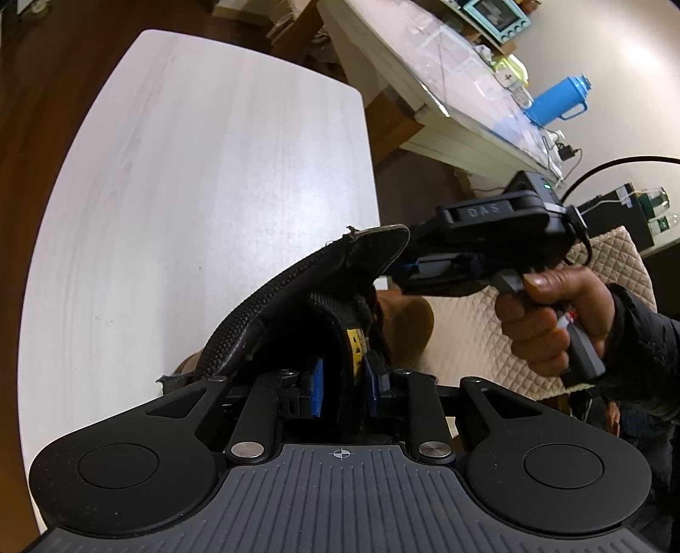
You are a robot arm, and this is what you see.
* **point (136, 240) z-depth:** 24.7 centimetres.
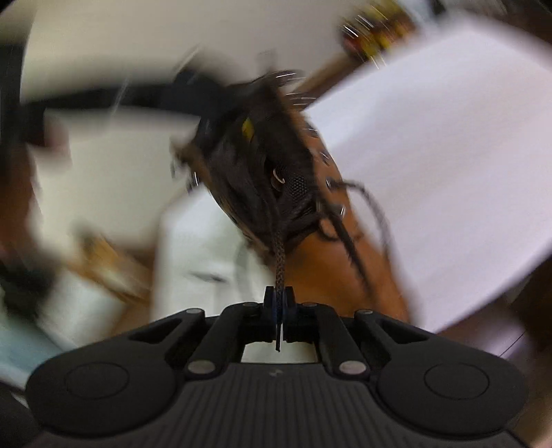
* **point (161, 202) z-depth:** 184.8 centimetres.
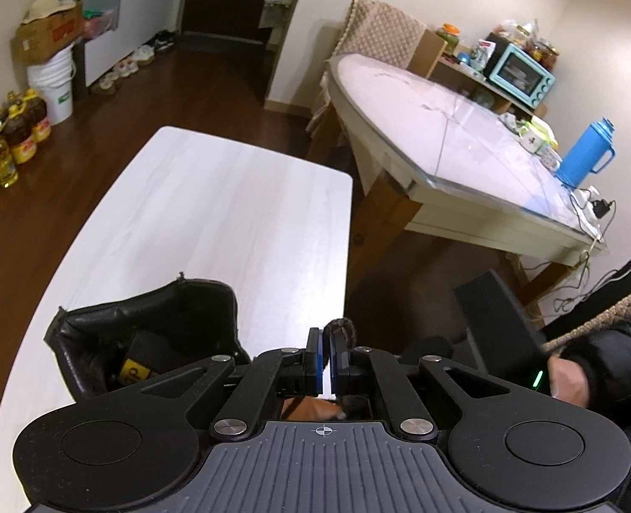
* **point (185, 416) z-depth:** 6.0 centimetres.
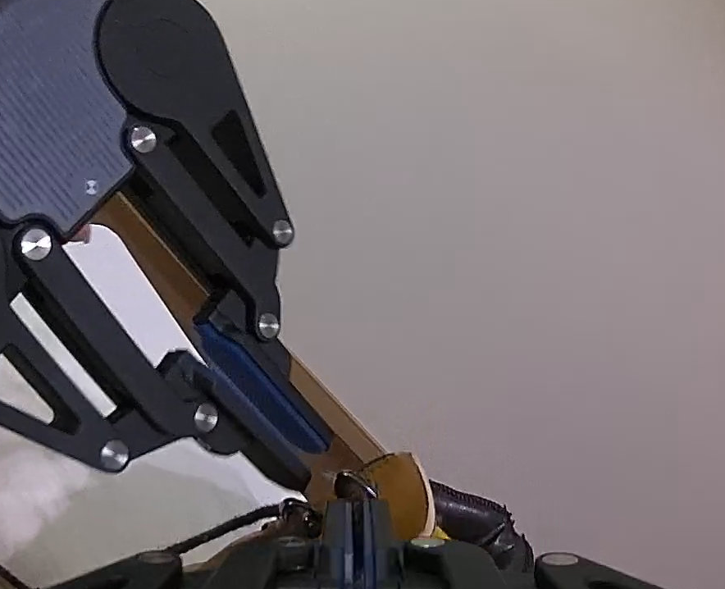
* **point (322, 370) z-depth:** 201.3 centimetres.
